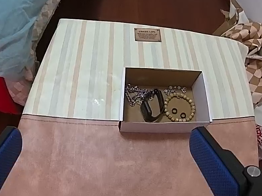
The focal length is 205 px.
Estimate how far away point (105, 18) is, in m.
1.263
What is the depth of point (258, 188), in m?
0.052
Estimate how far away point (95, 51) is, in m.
0.543
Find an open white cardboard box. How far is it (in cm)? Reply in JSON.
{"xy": [203, 88], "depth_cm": 39.9}
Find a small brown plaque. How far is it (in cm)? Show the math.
Position in the image: (148, 34)
Endpoints: (134, 34), (160, 35)
Size in pixels = sqrt((160 - 134)^2 + (35 - 34)^2) = 26 px
True size: about 7.6 cm
Depth = focal length * true size / size in pixels = 205 * 7.6 / 26 = 59.9 cm
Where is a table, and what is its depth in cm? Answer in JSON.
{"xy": [89, 69], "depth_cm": 51.1}
